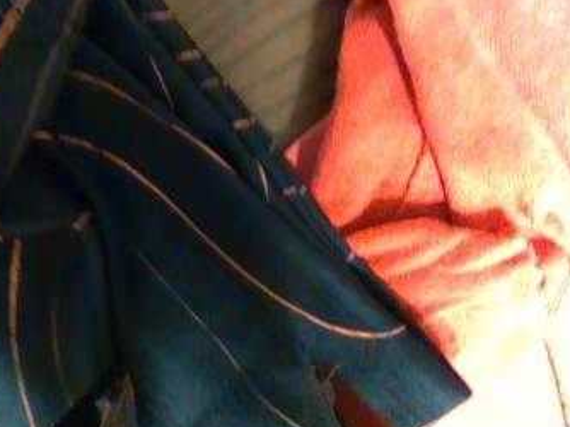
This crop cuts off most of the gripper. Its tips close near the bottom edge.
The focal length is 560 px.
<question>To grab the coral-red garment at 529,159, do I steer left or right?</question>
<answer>Right.</answer>
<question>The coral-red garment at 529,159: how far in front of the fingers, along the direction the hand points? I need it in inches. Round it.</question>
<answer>Approx. 1in.</answer>
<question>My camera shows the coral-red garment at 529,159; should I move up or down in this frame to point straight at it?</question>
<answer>Up.</answer>
